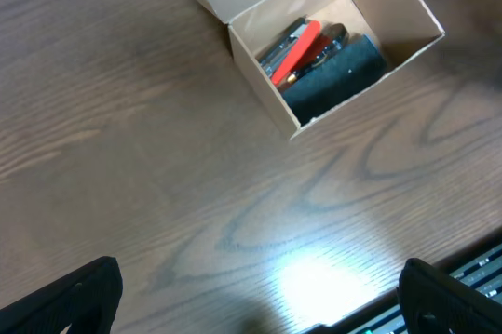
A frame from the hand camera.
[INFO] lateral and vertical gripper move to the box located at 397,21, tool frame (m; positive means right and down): 0.170, -0.070
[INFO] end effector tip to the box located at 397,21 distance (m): 0.384
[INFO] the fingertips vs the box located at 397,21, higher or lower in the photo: lower
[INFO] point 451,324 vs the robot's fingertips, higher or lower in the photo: lower
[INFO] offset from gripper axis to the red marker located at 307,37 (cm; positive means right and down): 6.6, -5.0
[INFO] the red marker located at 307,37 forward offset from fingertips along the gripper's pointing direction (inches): 14.2
